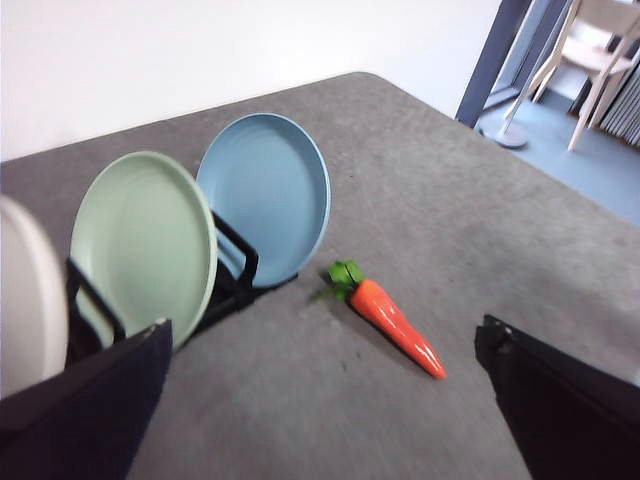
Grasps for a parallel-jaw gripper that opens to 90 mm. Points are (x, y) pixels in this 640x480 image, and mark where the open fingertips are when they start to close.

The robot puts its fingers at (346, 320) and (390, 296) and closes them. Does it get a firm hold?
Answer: Yes

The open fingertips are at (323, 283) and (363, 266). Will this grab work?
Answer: No

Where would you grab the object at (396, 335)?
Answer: [[351, 325], [391, 295]]

